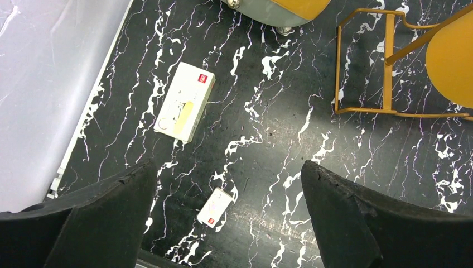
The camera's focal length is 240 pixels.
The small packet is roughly 3.1 cm across.
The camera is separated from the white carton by 36.2 cm.
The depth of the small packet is 37.3 cm.
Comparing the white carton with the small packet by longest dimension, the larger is the white carton.
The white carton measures 6.0 cm across.
